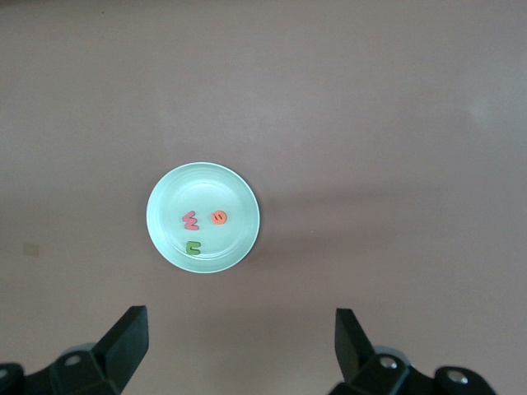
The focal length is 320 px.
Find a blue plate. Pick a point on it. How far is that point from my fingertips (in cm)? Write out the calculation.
Where the fingertips would meet: at (244, 314), depth: about 16.4 cm
Blue plate: at (202, 209), depth: about 57.9 cm
Forward = object depth - fingertip depth = 57.9 - 16.4 = 41.5 cm
Right of the fingertips: about -10.4 cm
Down from the fingertips: about -4.0 cm
Total distance = sqrt(forward^2 + right^2 + down^2) = sqrt(41.5^2 + (-10.4)^2 + (-4.0)^2) = 43.0 cm
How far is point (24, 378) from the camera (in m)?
0.10
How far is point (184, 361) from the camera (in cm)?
62.0
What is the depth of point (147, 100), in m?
0.56
